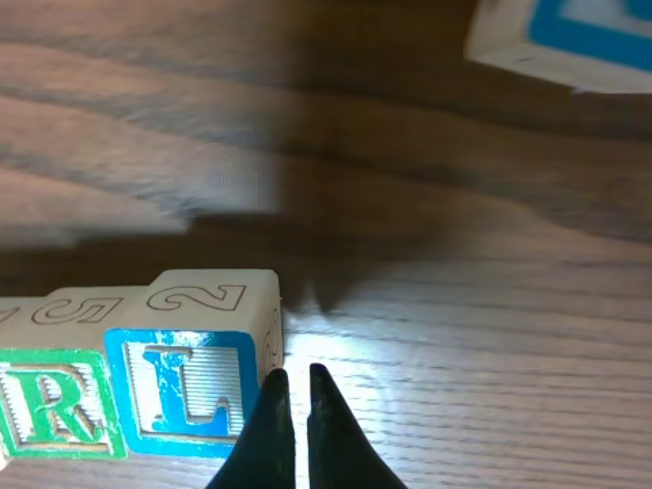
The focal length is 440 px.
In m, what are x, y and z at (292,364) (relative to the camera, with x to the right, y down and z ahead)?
(-0.009, 0.032, 0.116)

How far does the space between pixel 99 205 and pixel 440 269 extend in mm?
84

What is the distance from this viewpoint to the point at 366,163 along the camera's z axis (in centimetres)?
9.9

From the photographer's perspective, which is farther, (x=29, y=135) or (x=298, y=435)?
(x=298, y=435)

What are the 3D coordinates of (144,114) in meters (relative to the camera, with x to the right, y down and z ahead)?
(-0.041, -0.030, 0.097)

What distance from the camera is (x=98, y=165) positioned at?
0.331ft

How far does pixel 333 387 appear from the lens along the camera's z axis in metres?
0.081

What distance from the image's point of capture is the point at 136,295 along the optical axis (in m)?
0.105

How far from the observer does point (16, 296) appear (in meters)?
0.113

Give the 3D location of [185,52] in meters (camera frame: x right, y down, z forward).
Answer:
(-0.030, -0.042, 0.092)

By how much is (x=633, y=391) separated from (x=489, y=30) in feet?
0.308

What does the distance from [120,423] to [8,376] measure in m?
0.025

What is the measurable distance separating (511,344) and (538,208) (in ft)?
0.112

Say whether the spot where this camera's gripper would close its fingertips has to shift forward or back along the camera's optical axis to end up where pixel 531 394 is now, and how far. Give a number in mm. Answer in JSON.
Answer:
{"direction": "forward", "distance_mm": 22}

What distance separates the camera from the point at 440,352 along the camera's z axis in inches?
4.46

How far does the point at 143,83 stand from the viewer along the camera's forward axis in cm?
9.5

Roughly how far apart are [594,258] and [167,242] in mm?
99

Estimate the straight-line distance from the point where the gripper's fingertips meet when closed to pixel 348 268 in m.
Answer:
0.034

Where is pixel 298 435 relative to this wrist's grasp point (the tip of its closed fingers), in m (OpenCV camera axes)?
(0.001, 0.019, 0.029)

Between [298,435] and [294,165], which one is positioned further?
[298,435]

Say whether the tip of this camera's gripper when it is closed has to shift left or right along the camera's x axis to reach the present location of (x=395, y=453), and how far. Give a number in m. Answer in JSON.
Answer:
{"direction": "right", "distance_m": 0.028}

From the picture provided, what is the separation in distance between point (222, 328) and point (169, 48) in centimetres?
6.1

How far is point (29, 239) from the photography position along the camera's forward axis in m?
0.108

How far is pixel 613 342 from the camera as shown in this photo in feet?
0.363

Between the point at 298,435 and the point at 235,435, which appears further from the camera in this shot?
the point at 298,435
